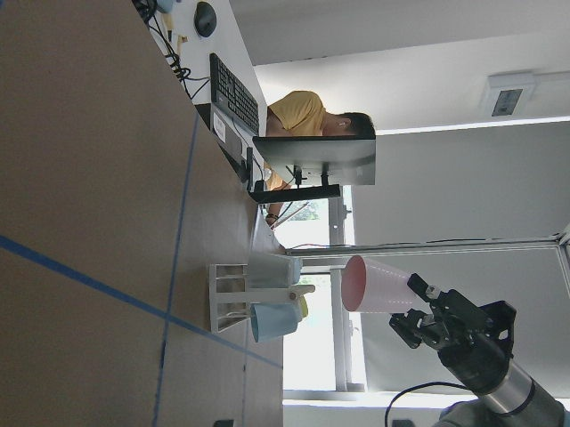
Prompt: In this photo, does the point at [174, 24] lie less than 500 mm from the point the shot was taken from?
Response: No.

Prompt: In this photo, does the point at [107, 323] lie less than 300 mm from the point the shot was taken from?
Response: No.

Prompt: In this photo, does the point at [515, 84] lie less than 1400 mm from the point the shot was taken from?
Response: No.

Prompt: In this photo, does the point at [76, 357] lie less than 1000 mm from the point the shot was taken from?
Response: Yes.

